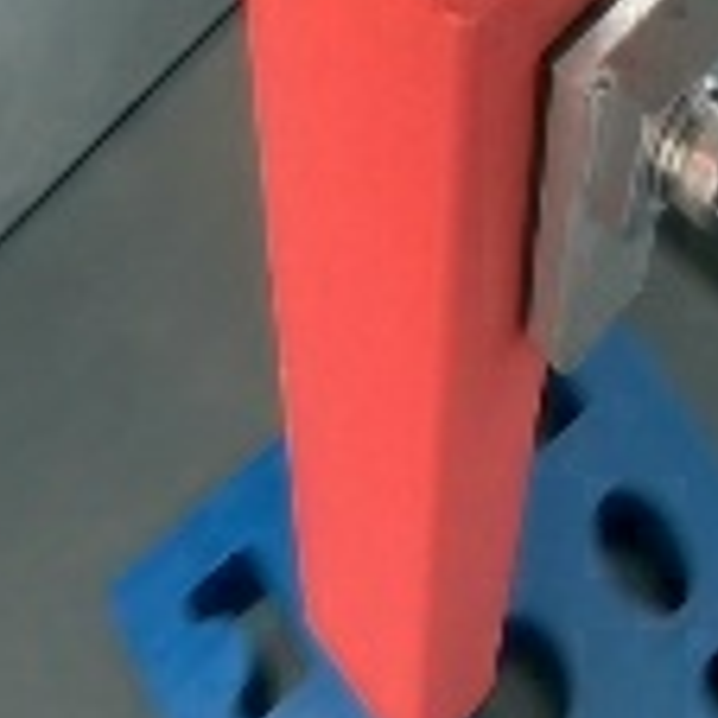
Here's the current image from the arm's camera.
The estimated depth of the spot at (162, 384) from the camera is 49.8 cm.
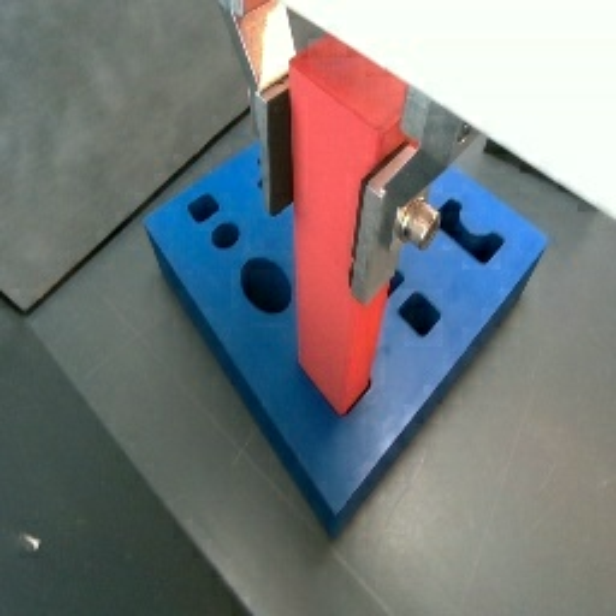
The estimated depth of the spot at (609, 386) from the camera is 28.5 cm.
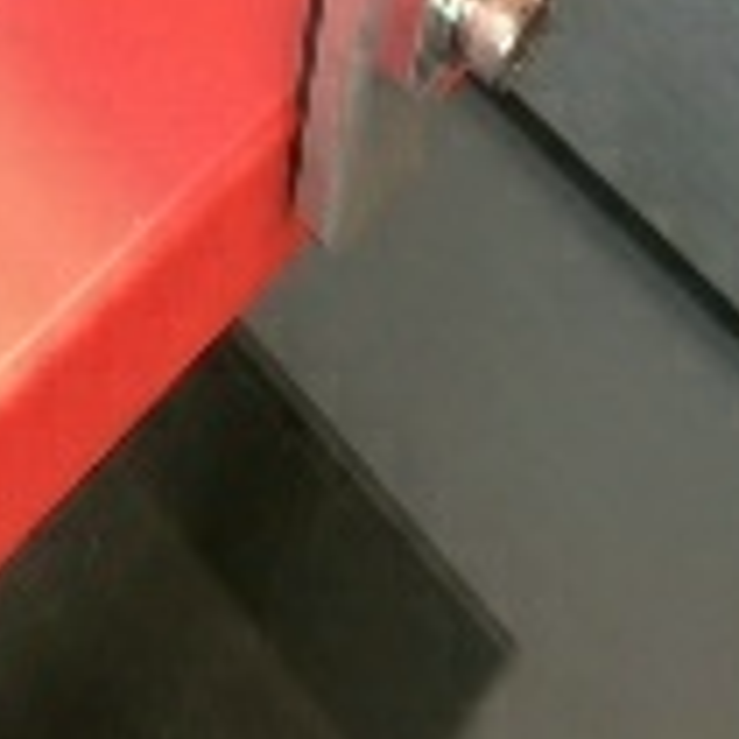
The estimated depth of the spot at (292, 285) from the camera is 31.2 cm.
